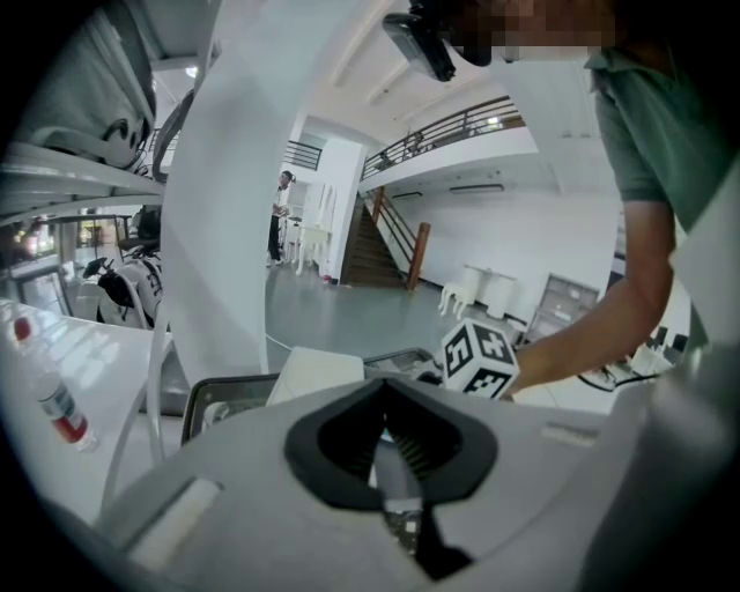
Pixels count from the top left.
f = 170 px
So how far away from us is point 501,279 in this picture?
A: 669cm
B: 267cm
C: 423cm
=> B
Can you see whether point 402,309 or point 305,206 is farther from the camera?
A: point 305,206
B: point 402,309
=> A
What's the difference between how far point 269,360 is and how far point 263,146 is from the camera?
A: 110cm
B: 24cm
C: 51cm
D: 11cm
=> C
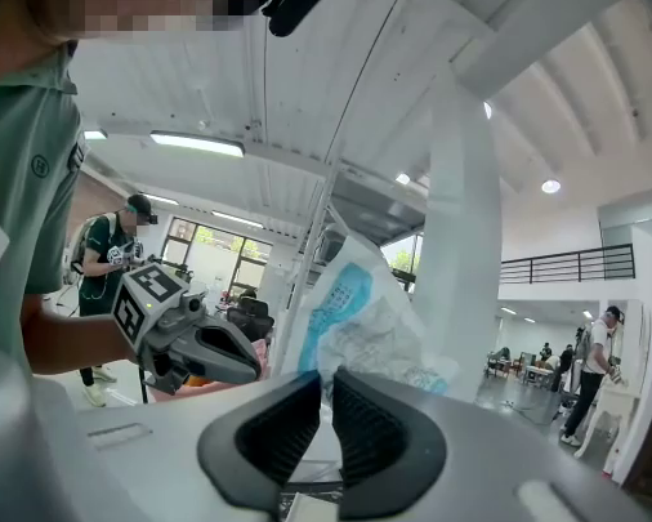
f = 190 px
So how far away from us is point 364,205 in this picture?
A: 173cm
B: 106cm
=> B
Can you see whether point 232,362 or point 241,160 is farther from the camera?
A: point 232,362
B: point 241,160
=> B
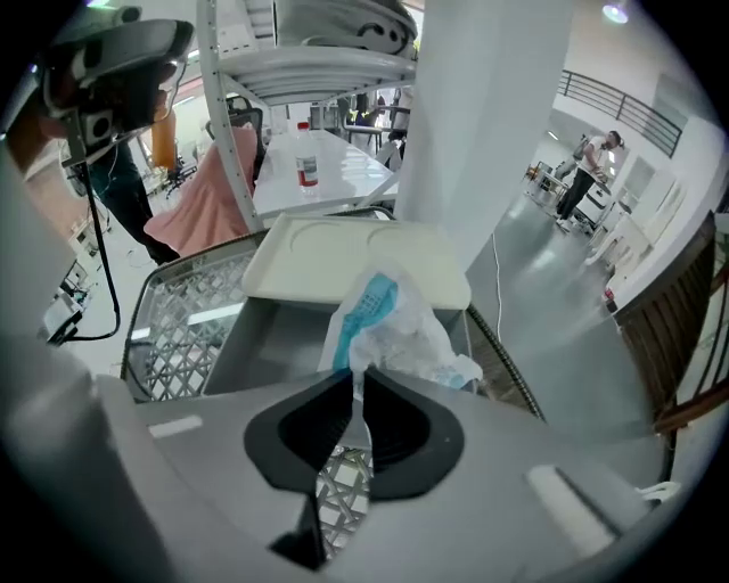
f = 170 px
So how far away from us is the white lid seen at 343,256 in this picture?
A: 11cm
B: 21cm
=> B
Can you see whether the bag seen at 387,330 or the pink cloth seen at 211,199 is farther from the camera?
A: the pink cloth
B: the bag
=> A
